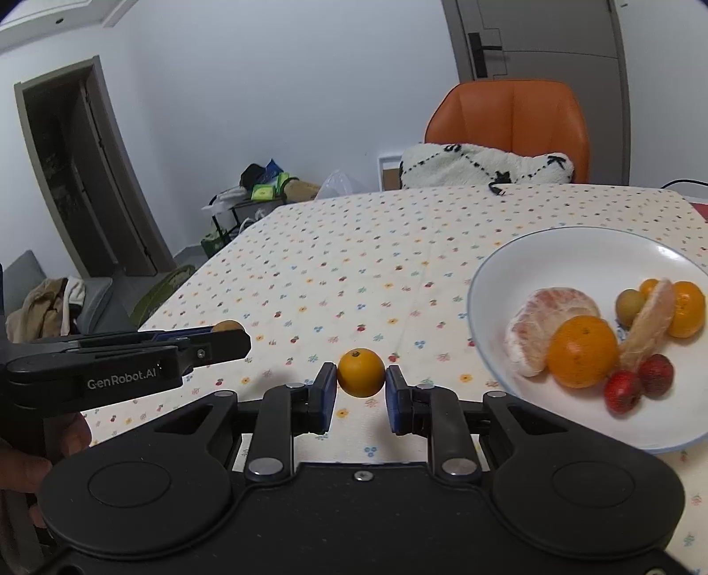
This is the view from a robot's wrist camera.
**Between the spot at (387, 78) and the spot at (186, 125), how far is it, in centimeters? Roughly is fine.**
~145 cm

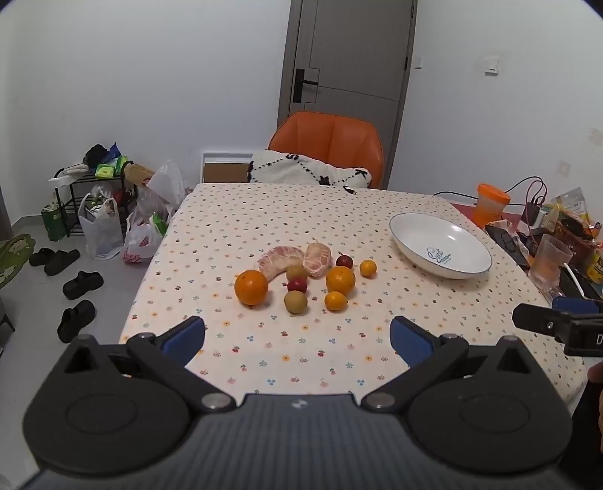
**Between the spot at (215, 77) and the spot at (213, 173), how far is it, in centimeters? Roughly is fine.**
~64 cm

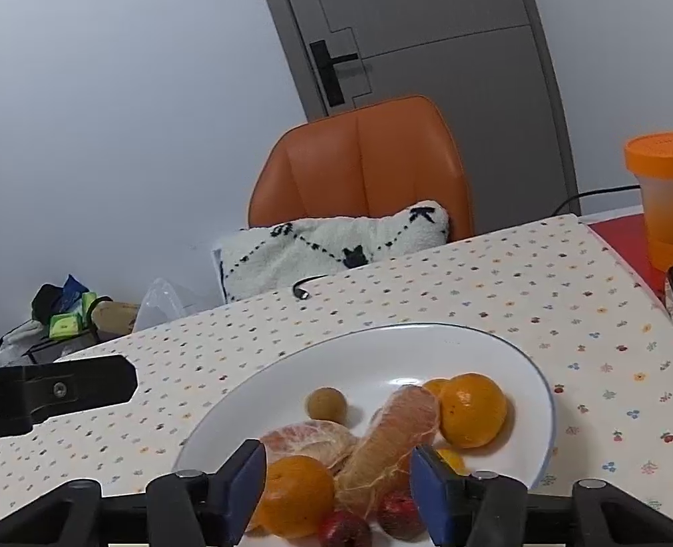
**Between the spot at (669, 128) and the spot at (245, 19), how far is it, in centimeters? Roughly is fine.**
~136 cm

